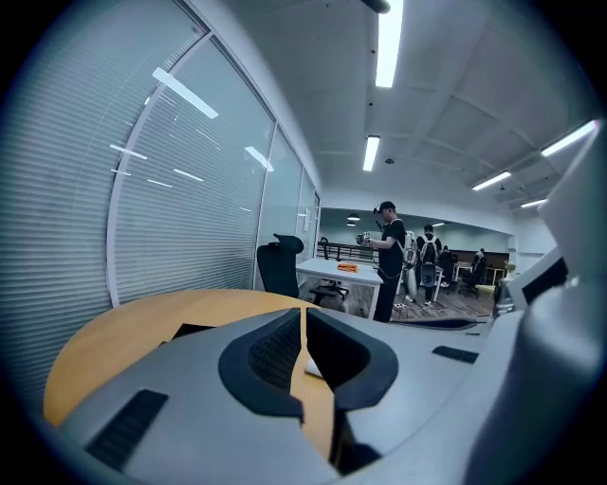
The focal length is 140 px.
- direct distance the spot at pixel (392, 191)–the standing person at (389, 261): 11.2 ft
- more distant: the spot at pixel (386, 136) or the standing person at (389, 261): the spot at pixel (386, 136)
- the spot at pixel (204, 129) depth from viewpoint: 2.0 ft
- range to the spot at pixel (289, 268): 3.9 ft
- nearer the camera, the spot at pixel (392, 191) or the spot at pixel (280, 286): the spot at pixel (280, 286)
- the spot at pixel (179, 206) or the spot at pixel (342, 188) farther away: the spot at pixel (342, 188)
